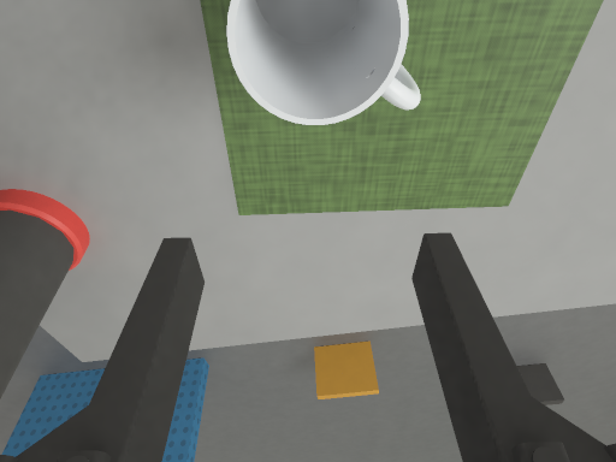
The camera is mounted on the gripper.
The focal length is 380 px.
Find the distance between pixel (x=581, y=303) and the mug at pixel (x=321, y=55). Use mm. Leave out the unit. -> 457
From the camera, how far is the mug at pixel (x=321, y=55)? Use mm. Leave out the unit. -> 225
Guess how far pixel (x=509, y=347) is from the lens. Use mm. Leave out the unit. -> 1955
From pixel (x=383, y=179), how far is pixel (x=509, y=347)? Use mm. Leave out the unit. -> 2005
